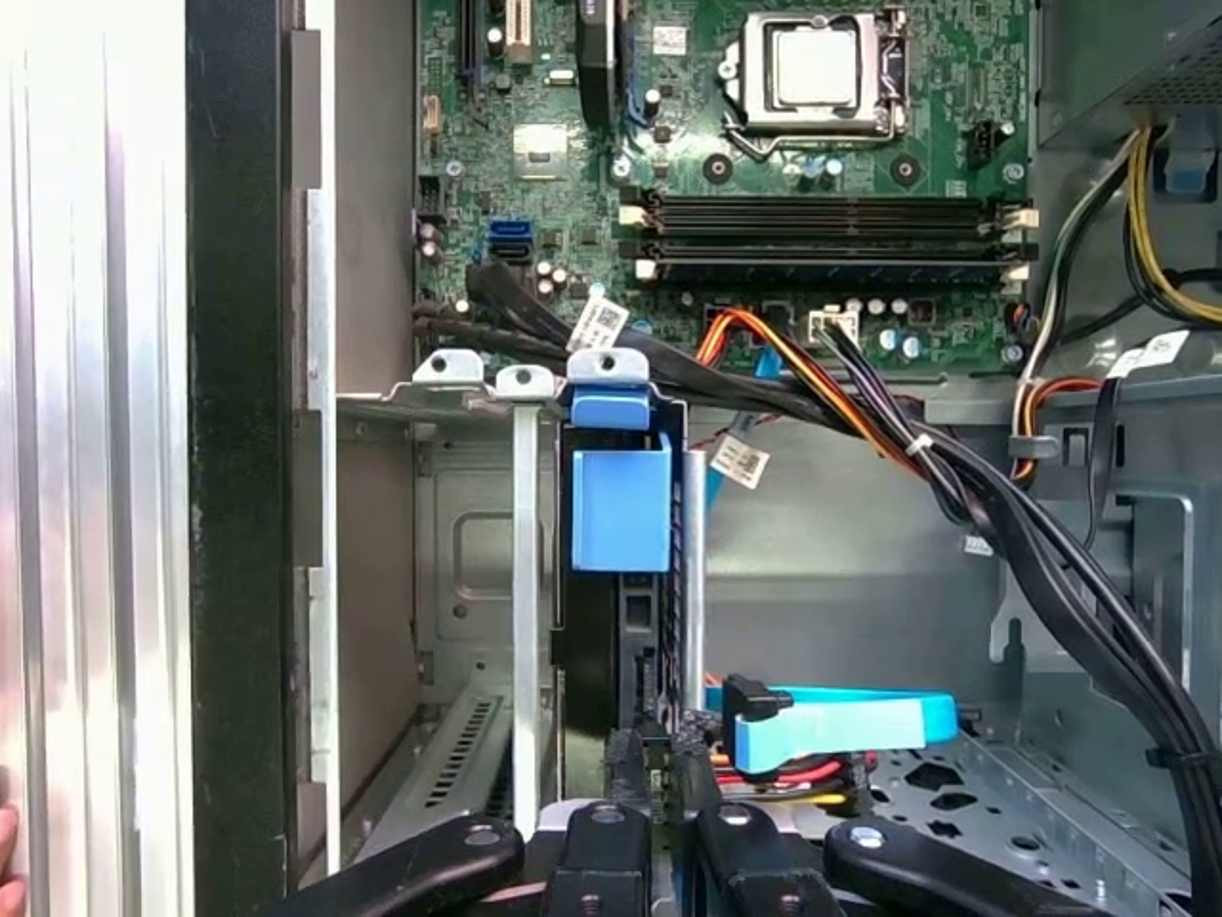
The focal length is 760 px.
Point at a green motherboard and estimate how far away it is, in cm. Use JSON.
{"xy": [510, 151], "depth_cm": 30.1}
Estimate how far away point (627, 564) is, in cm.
16.4
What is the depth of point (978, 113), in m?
0.301
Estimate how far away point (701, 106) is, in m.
0.301
